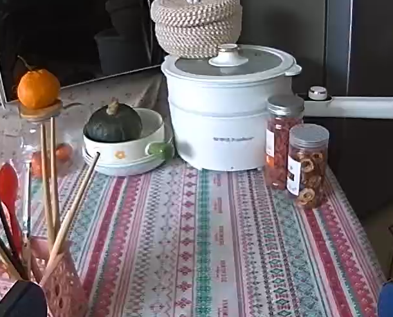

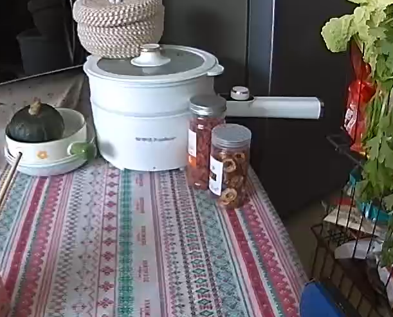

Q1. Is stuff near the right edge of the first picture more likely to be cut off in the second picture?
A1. no

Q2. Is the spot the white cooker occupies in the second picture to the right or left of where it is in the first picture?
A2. left

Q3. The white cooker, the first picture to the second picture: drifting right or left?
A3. left

